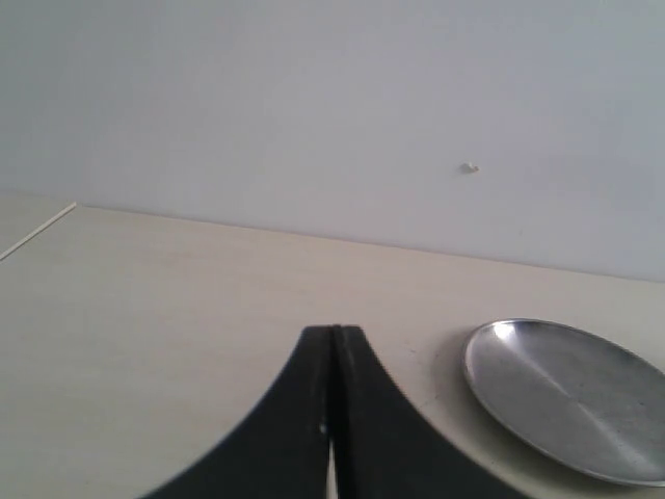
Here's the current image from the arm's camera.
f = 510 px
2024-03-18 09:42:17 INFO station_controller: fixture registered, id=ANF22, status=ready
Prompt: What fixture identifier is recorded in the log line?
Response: The recorded fixture identifier is ANF22.

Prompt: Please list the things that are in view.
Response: A round metallic plate, a light tabletop, a pale wall, and a dark gripper.

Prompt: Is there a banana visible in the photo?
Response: No, there is not.

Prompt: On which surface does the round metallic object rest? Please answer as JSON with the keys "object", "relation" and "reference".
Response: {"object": "round metallic plate", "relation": "on", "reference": "light tabletop"}

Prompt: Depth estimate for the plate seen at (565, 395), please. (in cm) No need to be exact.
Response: 46

